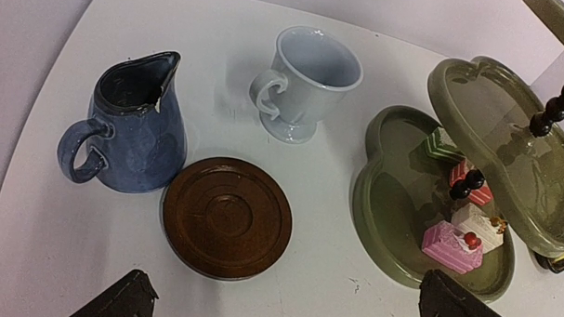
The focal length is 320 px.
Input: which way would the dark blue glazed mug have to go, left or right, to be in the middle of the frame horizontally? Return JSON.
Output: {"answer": "right"}
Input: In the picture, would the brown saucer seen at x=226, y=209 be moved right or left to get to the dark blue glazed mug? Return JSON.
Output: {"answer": "left"}
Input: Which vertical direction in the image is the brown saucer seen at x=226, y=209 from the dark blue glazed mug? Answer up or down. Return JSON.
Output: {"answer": "down"}
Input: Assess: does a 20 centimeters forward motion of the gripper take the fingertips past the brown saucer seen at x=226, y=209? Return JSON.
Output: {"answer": true}
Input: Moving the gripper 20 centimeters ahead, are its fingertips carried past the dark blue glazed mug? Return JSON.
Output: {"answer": true}
